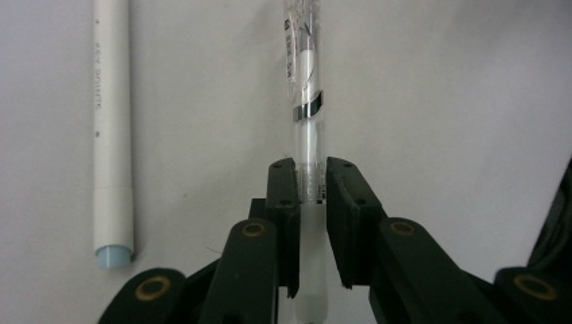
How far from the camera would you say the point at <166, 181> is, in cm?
12.1 centimeters
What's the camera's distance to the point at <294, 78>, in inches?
3.8 inches
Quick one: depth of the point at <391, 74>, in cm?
14.7 centimeters
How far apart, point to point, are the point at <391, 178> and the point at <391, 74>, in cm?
5.3 centimeters
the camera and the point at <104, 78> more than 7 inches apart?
nope
